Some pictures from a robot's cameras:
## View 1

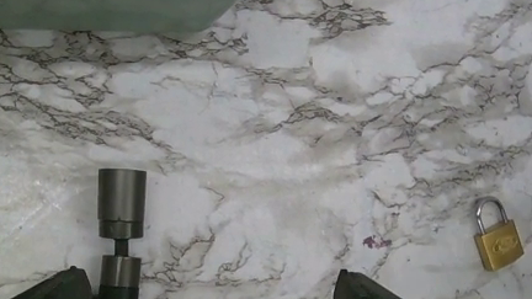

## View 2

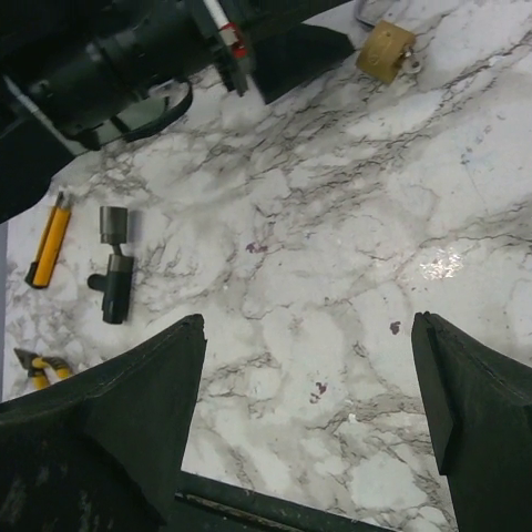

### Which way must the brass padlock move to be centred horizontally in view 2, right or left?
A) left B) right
A

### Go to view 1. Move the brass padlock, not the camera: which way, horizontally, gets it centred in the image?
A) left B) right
A

